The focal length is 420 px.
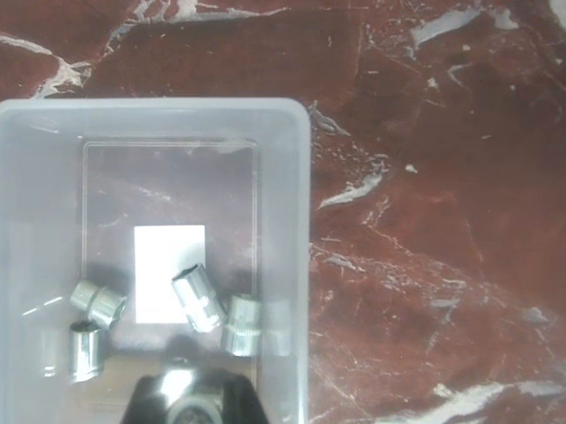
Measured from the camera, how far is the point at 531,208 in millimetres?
234

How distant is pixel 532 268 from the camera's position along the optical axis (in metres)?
0.237

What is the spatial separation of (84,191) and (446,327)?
188mm

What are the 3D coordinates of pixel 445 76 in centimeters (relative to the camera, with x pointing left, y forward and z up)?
(-7.7, 22.2, 6.3)

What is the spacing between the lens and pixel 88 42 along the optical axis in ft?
0.630

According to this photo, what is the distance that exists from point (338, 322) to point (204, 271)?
7.1 centimetres

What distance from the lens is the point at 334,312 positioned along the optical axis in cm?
22.5

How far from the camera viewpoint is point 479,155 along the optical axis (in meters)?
0.228

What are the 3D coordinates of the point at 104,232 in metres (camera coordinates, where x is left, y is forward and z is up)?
(0.090, 0.201, -0.010)

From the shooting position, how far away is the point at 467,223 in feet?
0.756

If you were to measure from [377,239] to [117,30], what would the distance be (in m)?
0.163

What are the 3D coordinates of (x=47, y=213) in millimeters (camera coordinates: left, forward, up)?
(100, 164, -1)

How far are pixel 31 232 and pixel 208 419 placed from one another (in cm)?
10.9

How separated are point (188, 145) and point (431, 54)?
0.412ft

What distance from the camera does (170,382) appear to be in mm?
190

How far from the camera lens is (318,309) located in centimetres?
22.3

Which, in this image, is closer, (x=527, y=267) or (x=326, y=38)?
(x=326, y=38)

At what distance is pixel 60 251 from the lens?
0.181m

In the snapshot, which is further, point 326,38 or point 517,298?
point 517,298

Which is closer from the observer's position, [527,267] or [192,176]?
[192,176]

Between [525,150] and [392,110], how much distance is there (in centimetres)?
6.5
